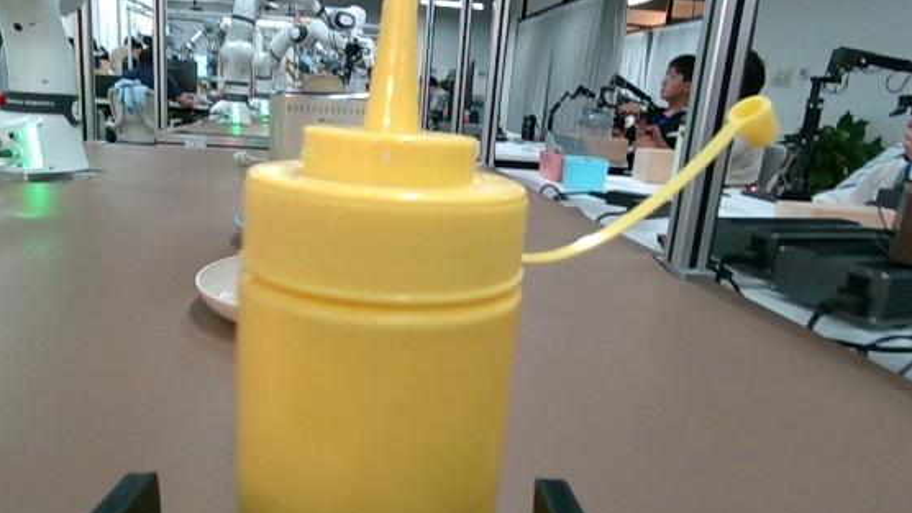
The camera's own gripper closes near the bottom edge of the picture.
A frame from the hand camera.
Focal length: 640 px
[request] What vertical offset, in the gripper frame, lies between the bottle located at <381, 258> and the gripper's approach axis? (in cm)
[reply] 6.5 cm up
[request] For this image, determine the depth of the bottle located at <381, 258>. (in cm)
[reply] About 11.8 cm
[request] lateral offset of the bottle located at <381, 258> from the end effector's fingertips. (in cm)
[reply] 0.8 cm right
